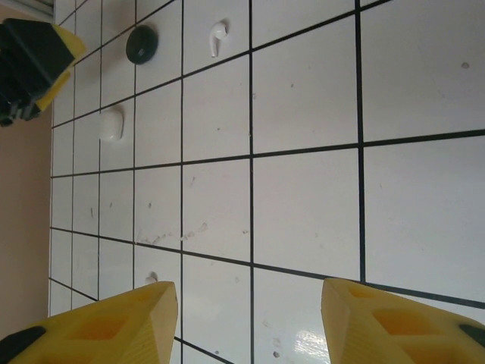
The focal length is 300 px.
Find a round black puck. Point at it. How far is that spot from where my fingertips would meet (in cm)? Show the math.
Where the fingertips would meet: at (248, 295), depth ≈ 9.3 cm
Round black puck: at (142, 43), depth ≈ 37.1 cm
Forward = object depth − fingertip depth = 37.1 − 9.3 = 27.8 cm
Right of the fingertips ≈ -12.7 cm
Down from the fingertips ≈ -21.1 cm
Distance = √(forward² + right² + down²) = √(27.8² + (-12.7)² + (-21.1)²) = 37.1 cm
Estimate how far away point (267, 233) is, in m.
0.266
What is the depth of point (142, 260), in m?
0.387
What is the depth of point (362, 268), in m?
0.213
